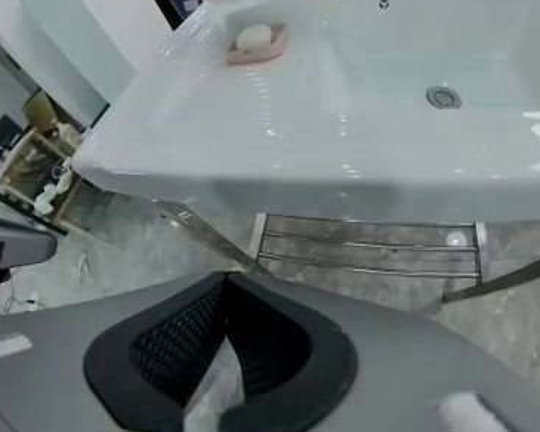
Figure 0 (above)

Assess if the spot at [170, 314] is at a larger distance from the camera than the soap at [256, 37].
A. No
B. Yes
A
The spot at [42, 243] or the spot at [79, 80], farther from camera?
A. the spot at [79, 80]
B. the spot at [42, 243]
A
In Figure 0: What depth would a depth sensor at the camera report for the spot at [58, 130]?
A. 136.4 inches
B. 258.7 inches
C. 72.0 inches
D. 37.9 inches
D
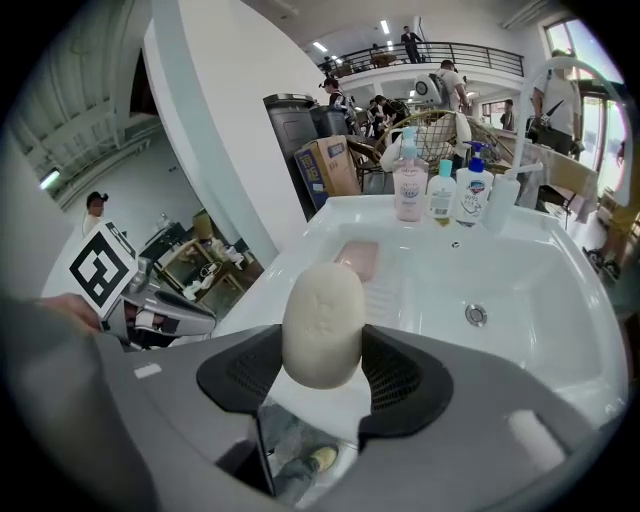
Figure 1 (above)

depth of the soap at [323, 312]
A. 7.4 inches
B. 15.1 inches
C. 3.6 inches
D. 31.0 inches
C
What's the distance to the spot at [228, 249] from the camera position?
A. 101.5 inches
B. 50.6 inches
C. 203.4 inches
B
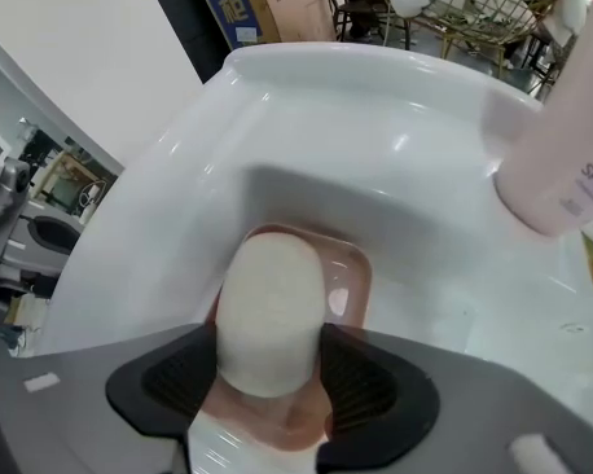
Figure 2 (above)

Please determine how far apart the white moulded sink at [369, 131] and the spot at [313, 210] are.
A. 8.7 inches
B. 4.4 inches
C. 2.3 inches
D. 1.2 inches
C
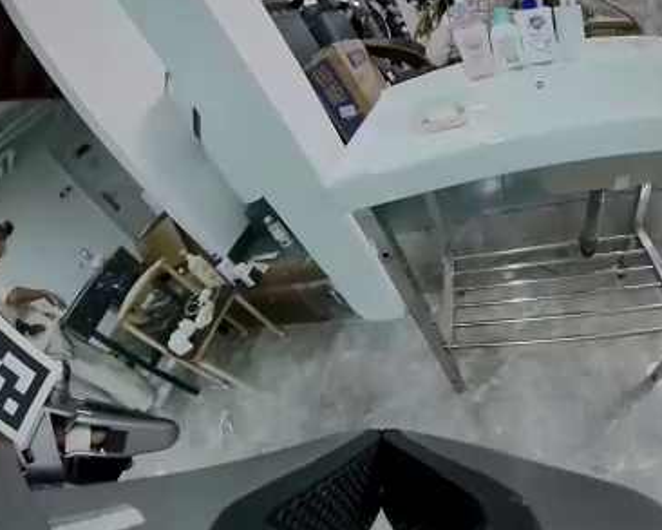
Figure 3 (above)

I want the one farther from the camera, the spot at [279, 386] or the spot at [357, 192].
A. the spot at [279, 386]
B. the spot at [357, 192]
A
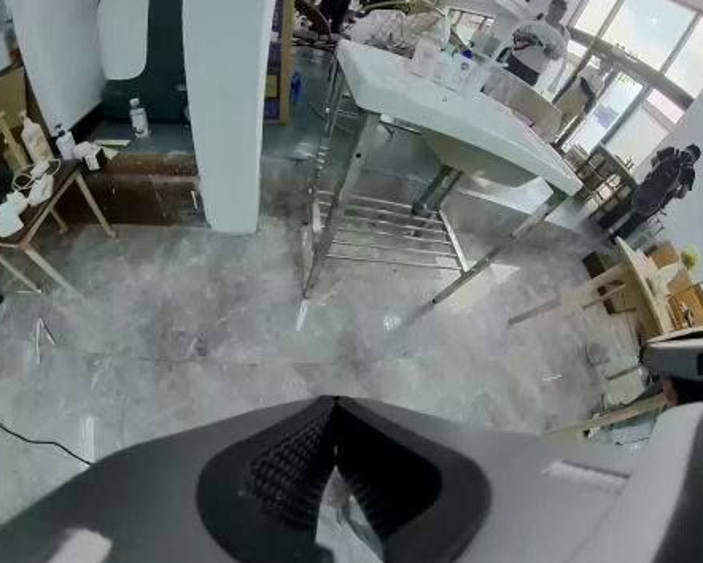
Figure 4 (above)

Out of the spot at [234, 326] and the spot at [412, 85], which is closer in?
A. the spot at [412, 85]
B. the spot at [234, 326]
A
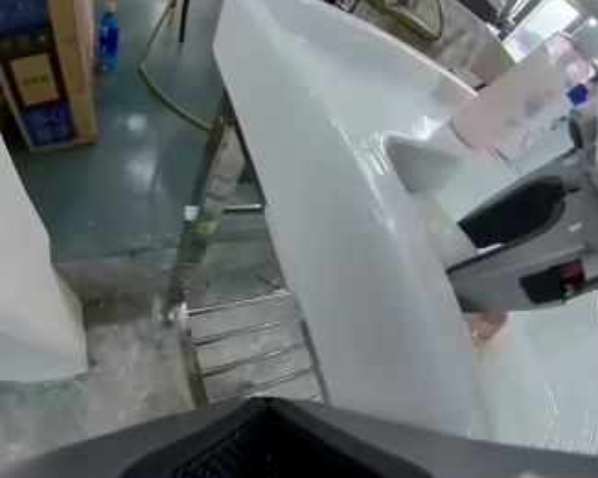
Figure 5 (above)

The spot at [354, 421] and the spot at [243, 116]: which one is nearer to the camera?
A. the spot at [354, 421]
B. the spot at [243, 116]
A
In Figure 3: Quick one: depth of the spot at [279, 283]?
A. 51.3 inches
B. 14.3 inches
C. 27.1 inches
A
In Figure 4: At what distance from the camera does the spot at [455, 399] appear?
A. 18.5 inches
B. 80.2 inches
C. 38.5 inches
C
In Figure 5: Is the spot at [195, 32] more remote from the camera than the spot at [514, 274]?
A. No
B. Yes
B
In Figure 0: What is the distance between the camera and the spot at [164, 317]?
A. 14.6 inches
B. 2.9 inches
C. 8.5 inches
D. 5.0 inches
B
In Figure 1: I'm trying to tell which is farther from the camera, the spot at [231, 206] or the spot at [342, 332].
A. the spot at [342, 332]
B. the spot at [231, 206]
B
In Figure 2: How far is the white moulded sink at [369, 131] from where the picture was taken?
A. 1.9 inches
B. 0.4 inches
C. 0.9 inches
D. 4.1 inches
D
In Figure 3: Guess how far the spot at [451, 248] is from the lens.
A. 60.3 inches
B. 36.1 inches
B
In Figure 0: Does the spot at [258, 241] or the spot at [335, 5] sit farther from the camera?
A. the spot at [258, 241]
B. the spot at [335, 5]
A
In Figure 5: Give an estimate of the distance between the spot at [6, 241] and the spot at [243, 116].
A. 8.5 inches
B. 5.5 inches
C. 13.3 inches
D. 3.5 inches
C
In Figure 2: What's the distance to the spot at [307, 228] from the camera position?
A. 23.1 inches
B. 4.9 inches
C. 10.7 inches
B
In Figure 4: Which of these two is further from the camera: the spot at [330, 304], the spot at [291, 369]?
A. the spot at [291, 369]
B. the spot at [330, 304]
B
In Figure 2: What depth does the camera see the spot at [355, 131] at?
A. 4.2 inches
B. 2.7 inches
A
